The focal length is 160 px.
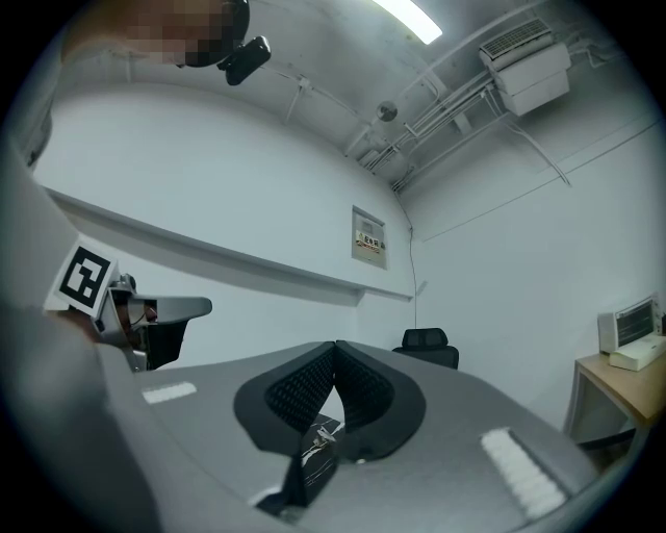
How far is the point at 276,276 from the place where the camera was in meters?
0.986

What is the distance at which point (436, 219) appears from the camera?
1.546 m

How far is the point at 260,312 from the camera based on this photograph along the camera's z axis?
2.837 ft

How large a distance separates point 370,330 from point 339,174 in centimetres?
146.5

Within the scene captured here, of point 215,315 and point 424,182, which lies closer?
point 215,315

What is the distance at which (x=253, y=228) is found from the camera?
83.5 cm

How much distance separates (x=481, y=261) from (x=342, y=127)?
1.930 meters

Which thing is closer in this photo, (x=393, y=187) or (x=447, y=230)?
(x=447, y=230)

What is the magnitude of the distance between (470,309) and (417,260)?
747 mm

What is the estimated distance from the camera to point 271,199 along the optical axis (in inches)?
37.45

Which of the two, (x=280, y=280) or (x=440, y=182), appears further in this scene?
(x=440, y=182)

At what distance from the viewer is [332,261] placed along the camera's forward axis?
1.071m

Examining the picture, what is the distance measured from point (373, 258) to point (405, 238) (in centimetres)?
65.1

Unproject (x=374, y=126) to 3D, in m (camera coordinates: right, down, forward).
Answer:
(0.412, -1.476, 1.329)

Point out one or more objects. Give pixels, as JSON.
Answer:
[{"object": "marble table", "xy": [318, 445]}]

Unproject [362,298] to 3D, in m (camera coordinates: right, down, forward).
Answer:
(0.218, 0.268, 1.230)

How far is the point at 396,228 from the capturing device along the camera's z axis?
1708 millimetres

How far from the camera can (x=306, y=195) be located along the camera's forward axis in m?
1.126
